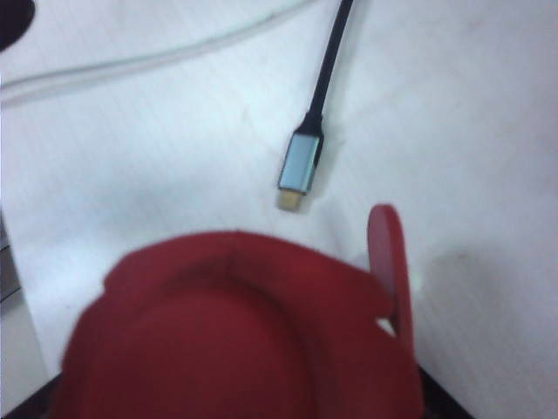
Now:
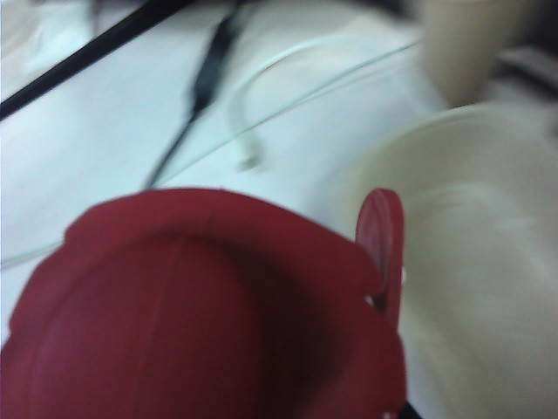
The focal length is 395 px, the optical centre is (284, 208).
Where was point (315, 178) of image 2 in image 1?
out of view
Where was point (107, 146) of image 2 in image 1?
out of view
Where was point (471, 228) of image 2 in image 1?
out of view
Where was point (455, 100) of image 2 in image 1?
out of view
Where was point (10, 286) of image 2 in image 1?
[131, 97]
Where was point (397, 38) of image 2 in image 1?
out of view
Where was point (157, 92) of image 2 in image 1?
out of view
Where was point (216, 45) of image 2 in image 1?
out of view
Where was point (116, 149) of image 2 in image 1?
out of view
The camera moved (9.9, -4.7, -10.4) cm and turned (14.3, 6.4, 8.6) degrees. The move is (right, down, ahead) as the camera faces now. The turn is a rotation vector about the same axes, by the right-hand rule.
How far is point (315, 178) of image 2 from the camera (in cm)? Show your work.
Same point in image 1: out of view, so can't triangulate
Depth by eye ≈ 26.7 cm
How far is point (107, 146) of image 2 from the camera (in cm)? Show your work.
Same point in image 1: out of view, so can't triangulate
Depth by eye ≈ 32.2 cm
